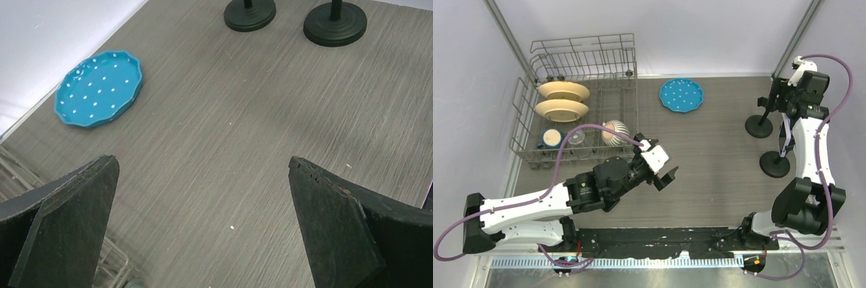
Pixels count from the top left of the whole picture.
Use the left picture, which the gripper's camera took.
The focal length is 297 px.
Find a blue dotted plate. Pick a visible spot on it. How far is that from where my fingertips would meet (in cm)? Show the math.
Where the fingertips would meet: pixel (203, 163), depth ≈ 14.9 cm
Blue dotted plate: pixel (100, 89), depth ≈ 61.7 cm
Forward = object depth - fingertip depth = 61.7 - 14.9 = 46.8 cm
Right of the fingertips ≈ -22.6 cm
Down from the fingertips ≈ -9.8 cm
Straight-line distance = √(forward² + right² + down²) = √(46.8² + (-22.6)² + (-9.8)²) = 52.9 cm
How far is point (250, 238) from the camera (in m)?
0.398
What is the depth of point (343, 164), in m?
0.420
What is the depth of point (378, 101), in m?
0.460
